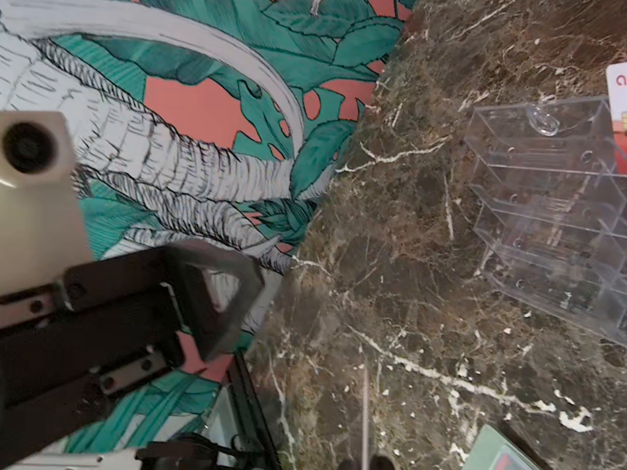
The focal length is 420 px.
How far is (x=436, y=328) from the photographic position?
384 mm

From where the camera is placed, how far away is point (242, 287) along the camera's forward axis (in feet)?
0.672

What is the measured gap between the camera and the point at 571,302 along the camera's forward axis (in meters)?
0.276

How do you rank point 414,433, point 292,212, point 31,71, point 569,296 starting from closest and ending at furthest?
1. point 569,296
2. point 414,433
3. point 31,71
4. point 292,212

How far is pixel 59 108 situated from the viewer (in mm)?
646

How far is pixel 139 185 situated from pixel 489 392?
59.3cm

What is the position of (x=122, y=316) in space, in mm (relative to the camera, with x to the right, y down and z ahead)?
(-98, 40, 234)

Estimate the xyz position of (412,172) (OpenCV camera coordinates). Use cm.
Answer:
(12.8, -7.4, 52.5)

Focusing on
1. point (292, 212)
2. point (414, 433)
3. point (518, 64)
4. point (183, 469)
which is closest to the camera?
point (414, 433)

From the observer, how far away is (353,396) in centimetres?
45.6

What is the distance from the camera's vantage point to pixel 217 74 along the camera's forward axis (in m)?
0.702

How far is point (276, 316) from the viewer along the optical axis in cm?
71.9

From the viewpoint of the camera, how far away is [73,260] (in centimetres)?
22.4

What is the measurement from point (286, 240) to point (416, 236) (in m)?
0.373

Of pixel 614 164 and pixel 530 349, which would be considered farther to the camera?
pixel 530 349

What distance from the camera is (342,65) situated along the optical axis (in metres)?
0.764

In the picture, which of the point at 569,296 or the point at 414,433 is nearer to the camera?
the point at 569,296

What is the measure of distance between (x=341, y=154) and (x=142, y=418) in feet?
1.851

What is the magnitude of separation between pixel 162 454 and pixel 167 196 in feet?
1.246

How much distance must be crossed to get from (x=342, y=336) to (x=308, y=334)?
0.086m

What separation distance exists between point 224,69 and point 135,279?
54.4 centimetres

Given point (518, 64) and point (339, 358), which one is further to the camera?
point (339, 358)

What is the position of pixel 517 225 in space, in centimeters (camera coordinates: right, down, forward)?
(17.6, -0.7, 34.5)
